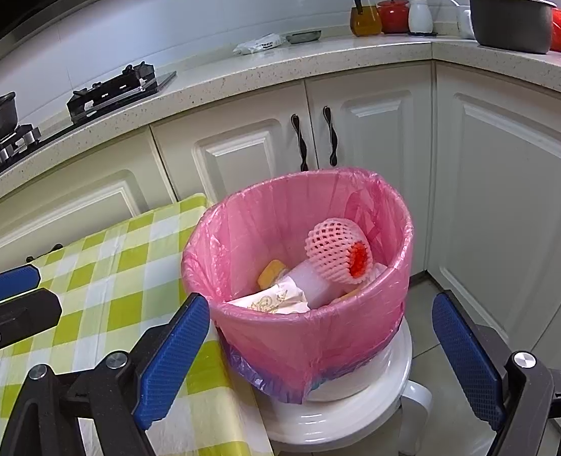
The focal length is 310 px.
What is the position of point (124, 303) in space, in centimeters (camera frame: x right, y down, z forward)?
(-21.5, 10.3, 38.0)

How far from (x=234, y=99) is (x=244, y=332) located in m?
0.417

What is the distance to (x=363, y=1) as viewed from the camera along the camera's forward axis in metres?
0.692

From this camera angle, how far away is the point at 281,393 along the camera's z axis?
0.271 m

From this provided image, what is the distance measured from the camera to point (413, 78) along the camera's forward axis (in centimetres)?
56.3

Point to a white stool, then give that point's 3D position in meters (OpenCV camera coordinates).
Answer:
(350, 406), at (0.082, 0.230, 0.346)

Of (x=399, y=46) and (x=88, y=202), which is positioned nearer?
(x=399, y=46)

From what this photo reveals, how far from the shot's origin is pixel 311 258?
38.6 cm

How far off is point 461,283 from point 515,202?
351 millimetres

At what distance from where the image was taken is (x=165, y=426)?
235 millimetres

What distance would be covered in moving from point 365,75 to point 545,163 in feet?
1.236

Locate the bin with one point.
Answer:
(299,285)

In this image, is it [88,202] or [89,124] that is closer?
[89,124]

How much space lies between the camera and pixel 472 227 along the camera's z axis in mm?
628

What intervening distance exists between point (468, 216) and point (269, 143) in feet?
1.576

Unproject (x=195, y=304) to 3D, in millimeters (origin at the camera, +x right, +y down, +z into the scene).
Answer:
(-30, 27, 105)

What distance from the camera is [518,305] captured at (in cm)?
52.2

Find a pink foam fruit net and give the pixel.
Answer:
(337, 249)

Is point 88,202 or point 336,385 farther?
point 88,202

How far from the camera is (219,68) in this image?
2.049 ft
